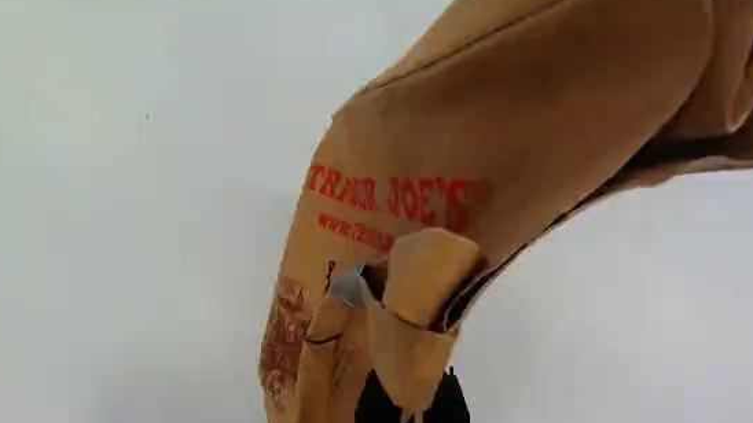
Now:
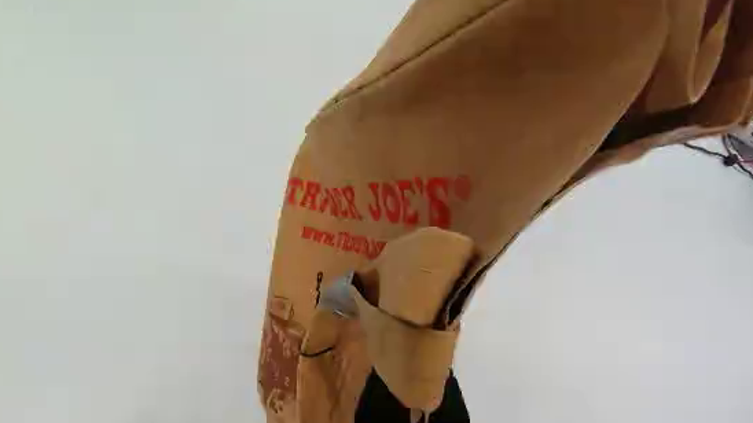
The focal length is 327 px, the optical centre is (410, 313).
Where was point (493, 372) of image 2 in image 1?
[564, 365]
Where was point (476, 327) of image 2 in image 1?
[548, 305]
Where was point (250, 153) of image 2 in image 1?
[240, 24]
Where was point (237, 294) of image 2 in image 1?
[223, 245]
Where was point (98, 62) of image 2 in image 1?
out of view
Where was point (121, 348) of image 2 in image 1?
[70, 314]
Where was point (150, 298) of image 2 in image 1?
[103, 246]
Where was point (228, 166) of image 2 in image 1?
[207, 46]
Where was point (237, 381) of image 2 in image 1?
[227, 363]
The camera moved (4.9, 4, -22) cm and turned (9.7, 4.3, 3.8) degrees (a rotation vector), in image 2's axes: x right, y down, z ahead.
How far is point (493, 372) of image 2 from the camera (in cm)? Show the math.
In image 1: (564, 365)
Lens distortion: small
Without the rotation = (564, 365) rotated by (-9.7, -4.3, -3.8) degrees = (545, 411)
Shift in x = 545 - 493 = 52 px
Pixels from centre = 545 - 410 = 135 px
Depth = (focal length * move right - pixels from centre * move ahead) / shift = (327 * 4.9 - 135 * (-22)) / 52 = (1602.3 - (-2970)) / 52 = 4572.3 / 52 = 87.9 cm
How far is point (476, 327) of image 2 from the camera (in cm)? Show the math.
In image 1: (548, 305)
Lens distortion: small
Without the rotation = (548, 305) rotated by (-9.7, -4.3, -3.8) degrees = (522, 352)
Shift in x = 522 - 476 = 46 px
Pixels from centre = 522 - 410 = 112 px
Depth = (focal length * move right - pixels from centre * move ahead) / shift = (327 * 4.9 - 112 * (-22)) / 46 = (1602.3 - (-2464)) / 46 = 4066.3 / 46 = 88.4 cm
